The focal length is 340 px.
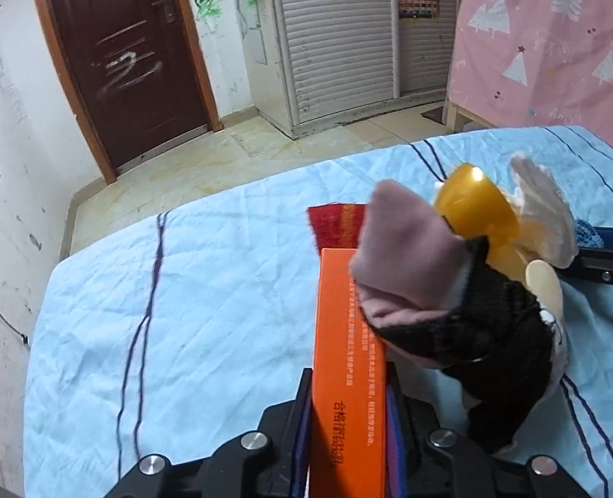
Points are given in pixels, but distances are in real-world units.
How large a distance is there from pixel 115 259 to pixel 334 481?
0.687 feet

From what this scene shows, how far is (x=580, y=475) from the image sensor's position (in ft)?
0.257

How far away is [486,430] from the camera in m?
0.087

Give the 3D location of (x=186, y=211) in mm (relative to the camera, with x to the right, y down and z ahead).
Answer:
(-90, -30, 239)

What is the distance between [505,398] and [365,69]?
2072 mm

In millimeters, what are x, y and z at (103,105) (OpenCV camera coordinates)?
(-1336, -972, 1752)

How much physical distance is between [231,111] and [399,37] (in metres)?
1.249

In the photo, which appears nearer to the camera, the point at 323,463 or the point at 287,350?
the point at 323,463

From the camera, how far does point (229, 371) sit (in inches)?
5.74

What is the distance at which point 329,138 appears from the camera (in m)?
1.875

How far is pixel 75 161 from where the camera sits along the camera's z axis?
71.88 inches

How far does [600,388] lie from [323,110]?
1987mm

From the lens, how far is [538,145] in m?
0.243

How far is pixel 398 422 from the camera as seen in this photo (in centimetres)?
7.8

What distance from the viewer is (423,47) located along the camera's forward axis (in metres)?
1.866

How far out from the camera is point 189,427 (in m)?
0.128

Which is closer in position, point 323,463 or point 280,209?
point 323,463

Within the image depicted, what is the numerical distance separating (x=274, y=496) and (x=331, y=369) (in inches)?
1.90

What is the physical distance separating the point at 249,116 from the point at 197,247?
7.605 ft

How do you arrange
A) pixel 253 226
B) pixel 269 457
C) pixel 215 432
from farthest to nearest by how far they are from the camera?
pixel 253 226, pixel 215 432, pixel 269 457

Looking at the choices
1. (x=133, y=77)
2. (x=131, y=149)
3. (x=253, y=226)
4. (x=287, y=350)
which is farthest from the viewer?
(x=131, y=149)

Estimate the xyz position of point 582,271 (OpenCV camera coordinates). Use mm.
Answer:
(147, 6, 135)

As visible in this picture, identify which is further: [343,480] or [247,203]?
[247,203]
